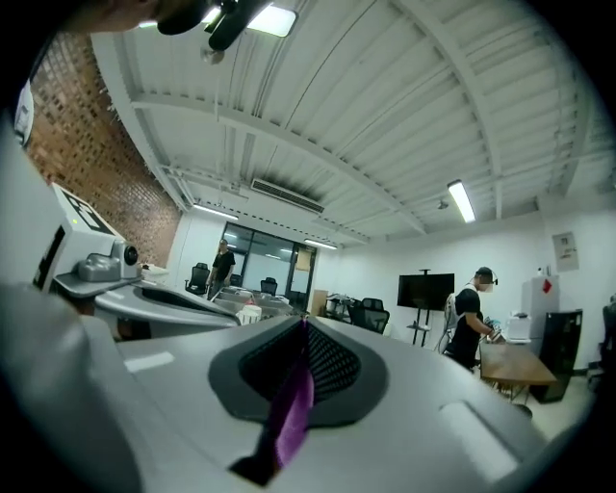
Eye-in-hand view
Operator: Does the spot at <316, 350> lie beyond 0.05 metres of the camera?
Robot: yes
